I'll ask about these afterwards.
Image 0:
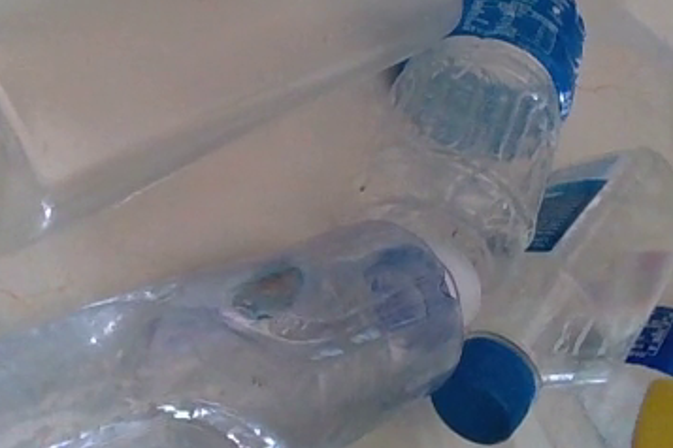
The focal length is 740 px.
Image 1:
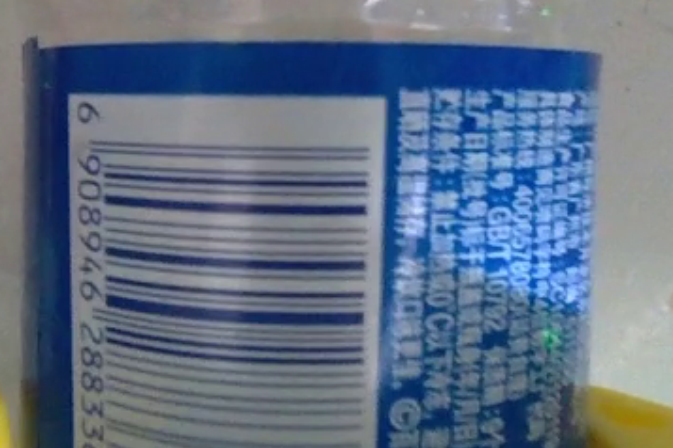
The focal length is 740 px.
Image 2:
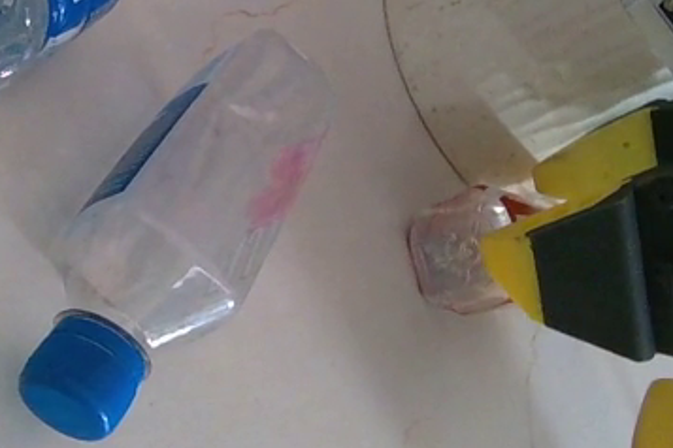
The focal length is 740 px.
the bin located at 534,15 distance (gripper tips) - 346 mm
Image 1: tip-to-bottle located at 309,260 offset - right: 3 mm, then up: 42 mm, then back: 26 mm
